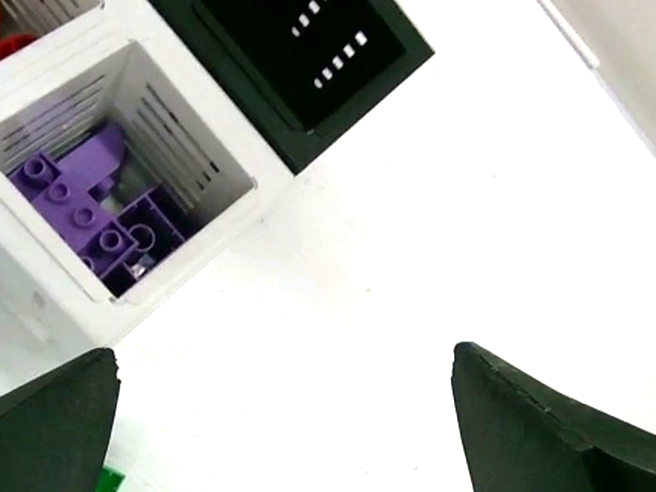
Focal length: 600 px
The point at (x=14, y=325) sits thirty-one centimetres from the camera.
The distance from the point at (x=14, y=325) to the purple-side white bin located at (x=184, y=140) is fourteen centimetres.
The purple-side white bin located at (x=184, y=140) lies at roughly twenty-six centimetres from the camera.
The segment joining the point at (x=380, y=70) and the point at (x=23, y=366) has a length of twenty-four centimetres.
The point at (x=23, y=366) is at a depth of thirty-one centimetres.
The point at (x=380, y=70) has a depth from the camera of thirty centimetres.
